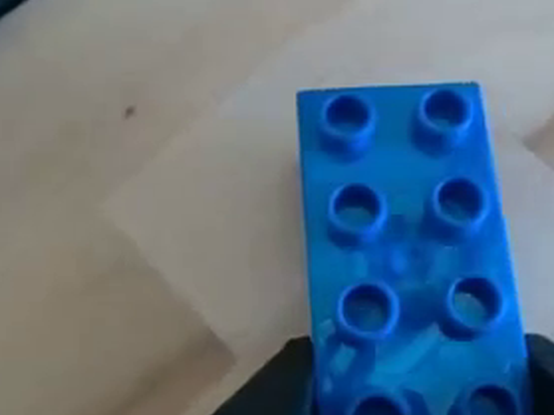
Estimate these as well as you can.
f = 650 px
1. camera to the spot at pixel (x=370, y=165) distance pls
Looking through the camera, the spot at pixel (x=370, y=165) is about 10 centimeters away.
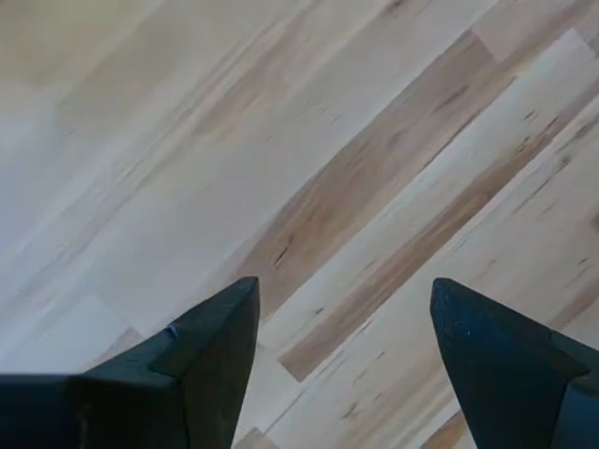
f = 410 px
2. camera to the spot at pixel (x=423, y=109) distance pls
Looking through the camera, the spot at pixel (x=423, y=109) is about 24 centimeters away.
